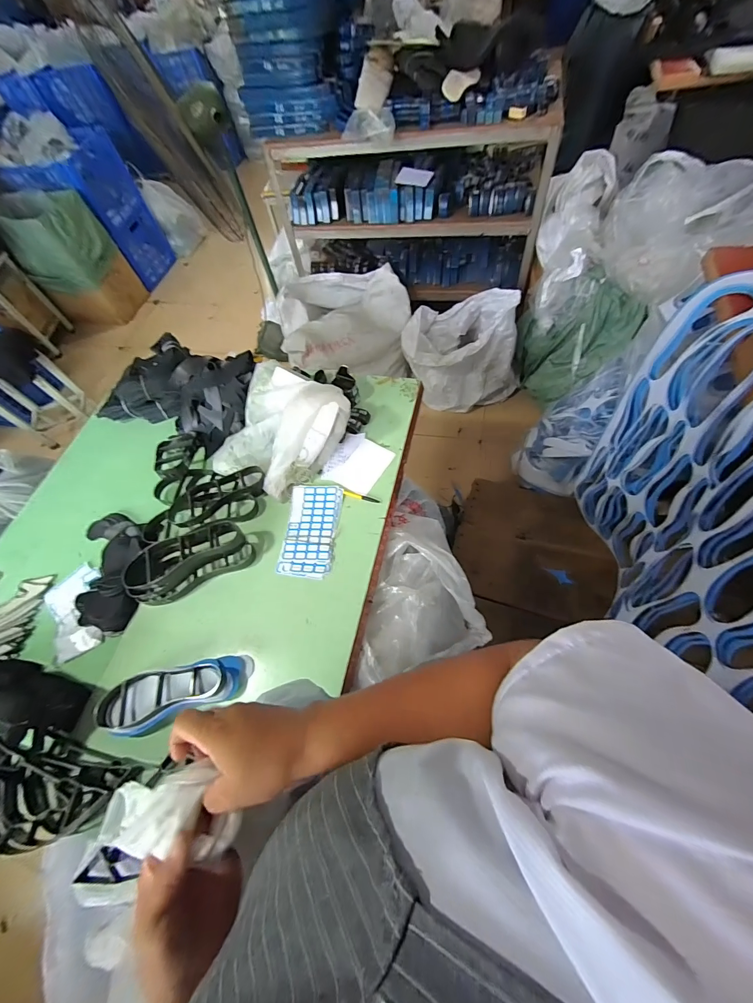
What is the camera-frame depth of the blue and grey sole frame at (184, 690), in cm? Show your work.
Opposite edges: (96, 724), (252, 659)
Actual size across the line of sight: about 34.2 cm
Size in pixels = sqrt((252 - 96)^2 + (724 - 659)^2) = 169 px
Focal length: about 370 px
Depth = focal length * actual size / size in pixels = 370 * 34.2 / 169 = 74.9 cm
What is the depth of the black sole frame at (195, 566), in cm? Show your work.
Opposite edges: (126, 590), (244, 534)
Actual size across the line of sight: about 30.3 cm
Size in pixels = sqrt((244 - 126)^2 + (590 - 534)^2) = 131 px
Depth = focal length * actual size / size in pixels = 370 * 30.3 / 131 = 85.6 cm
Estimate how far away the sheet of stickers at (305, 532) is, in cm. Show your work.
Opposite edges: (318, 486), (302, 577)
Actual size across the line of sight: about 23.2 cm
Size in pixels = sqrt((318 - 302)^2 + (577 - 486)^2) = 92 px
Depth = focal length * actual size / size in pixels = 370 * 23.2 / 92 = 93.3 cm
